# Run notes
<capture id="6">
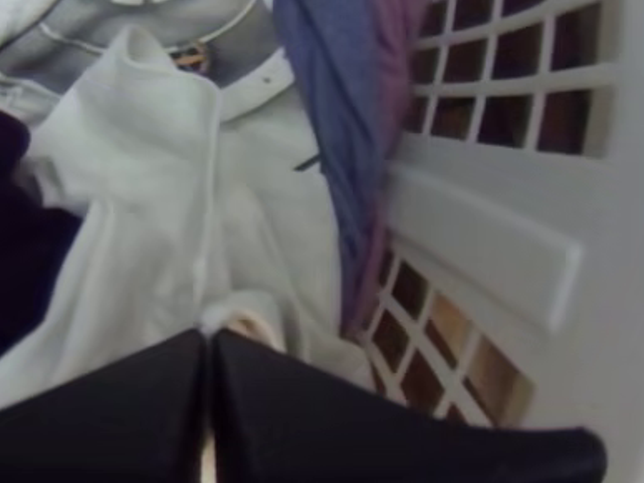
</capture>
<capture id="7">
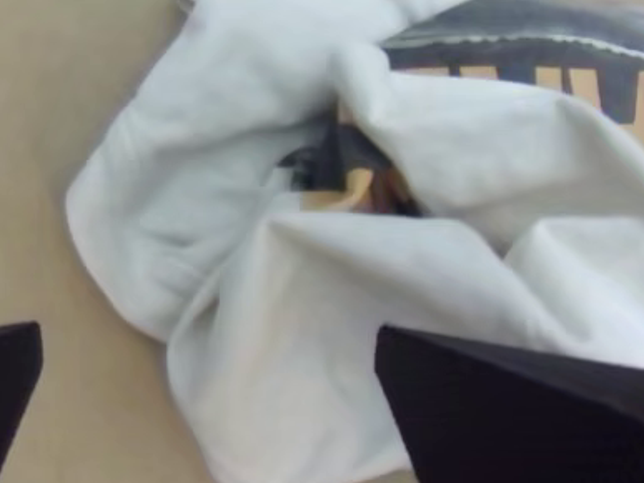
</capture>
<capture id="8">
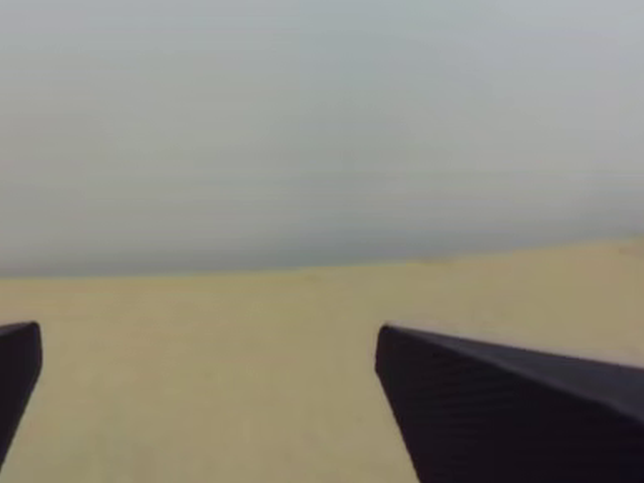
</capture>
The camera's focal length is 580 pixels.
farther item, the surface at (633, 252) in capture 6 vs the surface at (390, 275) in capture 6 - The surface at (390, 275) in capture 6.
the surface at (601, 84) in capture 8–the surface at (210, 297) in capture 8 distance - 647 mm.
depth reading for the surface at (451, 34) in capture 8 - 650 mm.
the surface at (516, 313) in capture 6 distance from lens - 138 mm.
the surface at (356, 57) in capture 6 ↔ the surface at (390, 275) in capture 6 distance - 87 mm.
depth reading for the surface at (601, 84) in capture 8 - 772 mm.
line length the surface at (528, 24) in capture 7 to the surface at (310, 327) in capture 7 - 155 mm.
